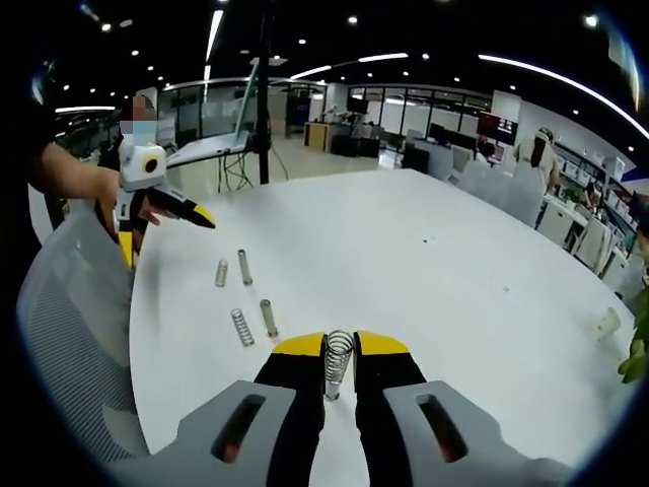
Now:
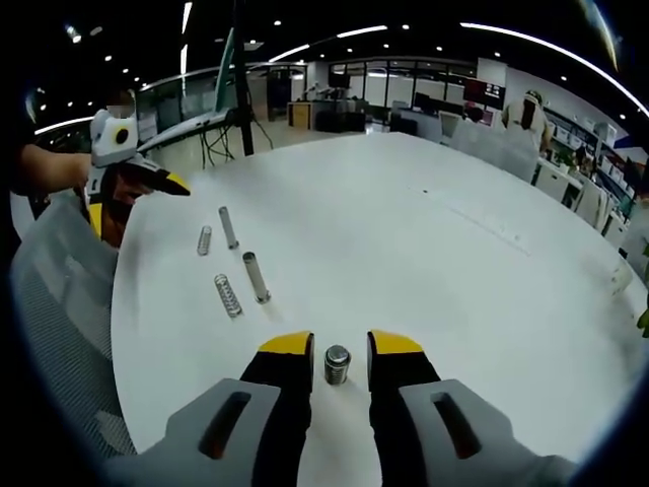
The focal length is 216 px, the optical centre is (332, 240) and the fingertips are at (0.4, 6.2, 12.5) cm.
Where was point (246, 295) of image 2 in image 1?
[258, 329]
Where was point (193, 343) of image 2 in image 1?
[209, 363]
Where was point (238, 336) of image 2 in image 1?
[249, 362]
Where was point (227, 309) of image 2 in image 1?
[241, 339]
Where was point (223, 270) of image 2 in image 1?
[239, 304]
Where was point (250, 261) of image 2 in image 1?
[266, 307]
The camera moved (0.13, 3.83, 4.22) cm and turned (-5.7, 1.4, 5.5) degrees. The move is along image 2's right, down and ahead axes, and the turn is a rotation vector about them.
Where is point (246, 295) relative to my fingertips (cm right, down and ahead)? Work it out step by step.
Same point in image 1: (258, 329)
Lens distortion: too large to triangulate
Depth ≈ 20.9 cm
Right of the camera ≈ -9.0 cm
Down from the camera ≈ 5.9 cm
Offset = (right, down, depth) - fingertips = (-9.0, 5.9, 20.9) - (0.4, 6.2, 12.5) = (-9.4, -0.3, 8.4) cm
Between the fingers? no
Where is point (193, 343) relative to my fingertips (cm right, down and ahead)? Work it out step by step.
Same point in image 1: (209, 363)
Lens distortion: too large to triangulate
Depth ≈ 15.6 cm
Right of the camera ≈ -13.3 cm
Down from the camera ≈ 9.9 cm
Offset = (right, down, depth) - fingertips = (-13.3, 9.9, 15.6) - (0.4, 6.2, 12.5) = (-13.7, 3.7, 3.1) cm
Between the fingers? no
